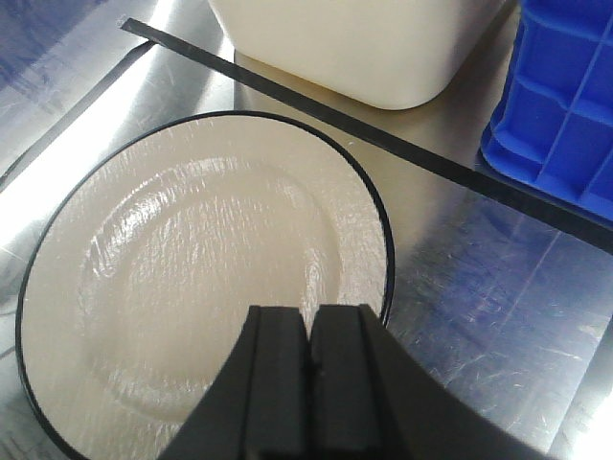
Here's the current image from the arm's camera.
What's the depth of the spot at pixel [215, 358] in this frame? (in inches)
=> approximately 10.9 in
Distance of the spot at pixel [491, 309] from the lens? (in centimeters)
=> approximately 28.8 cm
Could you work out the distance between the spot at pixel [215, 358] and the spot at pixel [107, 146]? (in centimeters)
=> approximately 25.4 cm
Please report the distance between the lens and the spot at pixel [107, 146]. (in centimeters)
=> approximately 44.0 cm
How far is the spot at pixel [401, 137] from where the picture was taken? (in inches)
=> approximately 14.2 in
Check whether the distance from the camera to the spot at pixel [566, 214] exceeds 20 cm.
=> yes
